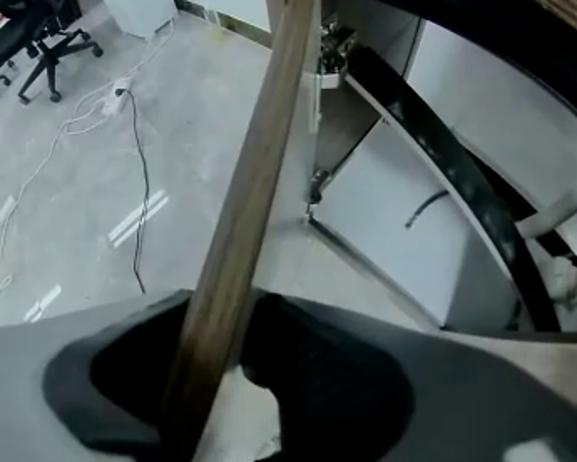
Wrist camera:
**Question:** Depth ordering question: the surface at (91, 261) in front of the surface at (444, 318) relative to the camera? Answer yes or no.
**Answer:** no

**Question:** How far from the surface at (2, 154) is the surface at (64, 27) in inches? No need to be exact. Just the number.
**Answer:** 49

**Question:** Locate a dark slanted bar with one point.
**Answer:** (454, 168)

